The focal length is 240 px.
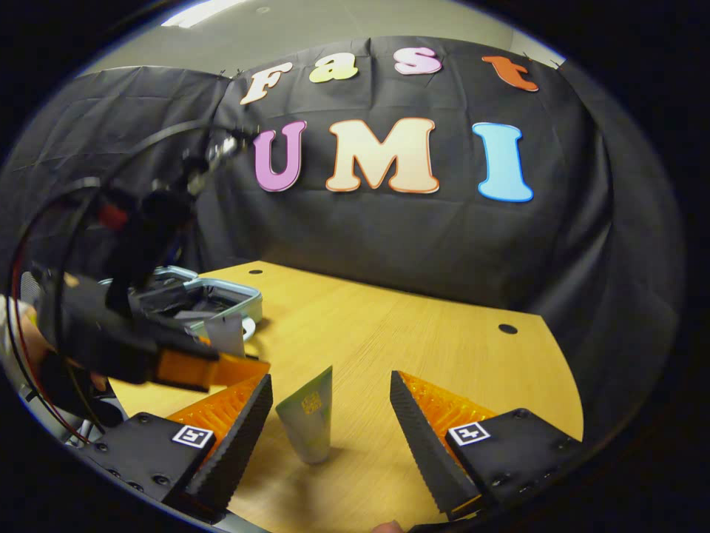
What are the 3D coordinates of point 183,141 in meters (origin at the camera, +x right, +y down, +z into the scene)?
(-0.809, -0.707, 0.762)

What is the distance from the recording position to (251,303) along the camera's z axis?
451mm

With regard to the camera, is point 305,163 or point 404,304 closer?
point 404,304

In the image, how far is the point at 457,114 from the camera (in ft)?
1.891

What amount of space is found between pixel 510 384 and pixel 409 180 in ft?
2.161

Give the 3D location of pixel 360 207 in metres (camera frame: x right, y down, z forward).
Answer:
(0.020, -0.216, 0.745)

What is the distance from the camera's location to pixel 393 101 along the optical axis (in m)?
0.626

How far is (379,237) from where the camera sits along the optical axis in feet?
2.455

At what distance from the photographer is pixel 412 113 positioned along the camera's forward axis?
2.029 ft

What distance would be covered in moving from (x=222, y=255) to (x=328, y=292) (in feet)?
2.149

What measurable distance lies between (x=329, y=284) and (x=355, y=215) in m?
0.271

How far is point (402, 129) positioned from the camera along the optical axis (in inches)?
25.22

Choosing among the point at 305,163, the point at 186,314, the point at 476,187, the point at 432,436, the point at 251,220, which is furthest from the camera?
the point at 251,220

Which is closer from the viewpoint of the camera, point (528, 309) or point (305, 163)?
point (528, 309)

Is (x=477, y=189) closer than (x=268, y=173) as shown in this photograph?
Yes

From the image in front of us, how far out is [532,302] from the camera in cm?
61.3

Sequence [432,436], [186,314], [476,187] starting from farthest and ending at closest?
[476,187]
[186,314]
[432,436]

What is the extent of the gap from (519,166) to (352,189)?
1.855 ft

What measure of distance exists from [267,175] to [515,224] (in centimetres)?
89.9

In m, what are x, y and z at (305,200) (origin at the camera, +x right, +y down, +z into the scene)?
(-0.171, -0.269, 0.800)

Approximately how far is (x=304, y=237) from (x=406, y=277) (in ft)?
1.294

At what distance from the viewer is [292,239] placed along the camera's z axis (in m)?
0.857

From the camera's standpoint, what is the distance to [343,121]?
2.272 ft
